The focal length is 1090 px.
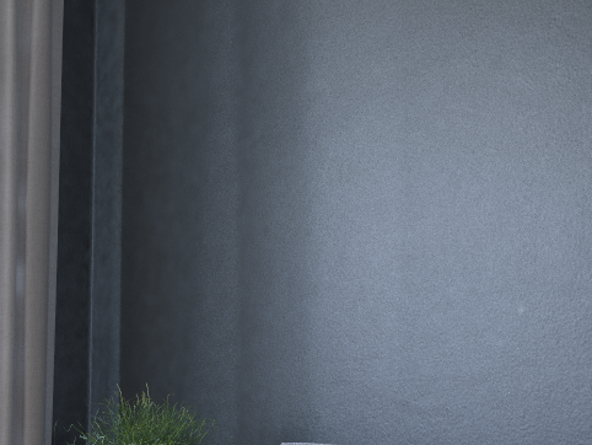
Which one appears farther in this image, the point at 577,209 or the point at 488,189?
the point at 488,189

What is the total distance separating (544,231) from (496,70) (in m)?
0.46

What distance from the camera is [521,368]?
8.66 feet

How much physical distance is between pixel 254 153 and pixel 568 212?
1.22 meters

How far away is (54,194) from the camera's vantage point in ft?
12.8

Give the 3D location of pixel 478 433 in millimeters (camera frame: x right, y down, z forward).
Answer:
(463, 535, 2714)

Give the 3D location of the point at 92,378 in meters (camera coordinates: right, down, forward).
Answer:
(-0.75, 0.58, 4.07)

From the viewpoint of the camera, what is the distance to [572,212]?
2.58 m

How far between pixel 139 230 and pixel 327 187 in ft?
3.17

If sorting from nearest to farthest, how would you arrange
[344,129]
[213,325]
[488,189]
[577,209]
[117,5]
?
[577,209], [488,189], [344,129], [213,325], [117,5]

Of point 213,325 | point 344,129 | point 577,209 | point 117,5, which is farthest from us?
point 117,5

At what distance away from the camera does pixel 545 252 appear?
2.63m

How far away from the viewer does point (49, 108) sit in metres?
3.89

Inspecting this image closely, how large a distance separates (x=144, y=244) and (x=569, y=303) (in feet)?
5.92

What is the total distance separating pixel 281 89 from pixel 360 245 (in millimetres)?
626

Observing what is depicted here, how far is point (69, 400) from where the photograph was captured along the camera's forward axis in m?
4.01

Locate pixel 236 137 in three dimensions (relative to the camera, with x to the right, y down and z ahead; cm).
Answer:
(-19, -27, 359)

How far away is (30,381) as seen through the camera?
3.68 m

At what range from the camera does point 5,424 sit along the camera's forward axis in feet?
11.8

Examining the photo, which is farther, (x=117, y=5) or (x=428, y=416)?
(x=117, y=5)

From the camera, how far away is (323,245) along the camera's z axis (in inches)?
127

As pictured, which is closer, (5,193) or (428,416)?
(428,416)

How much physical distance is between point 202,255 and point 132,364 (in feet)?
1.74
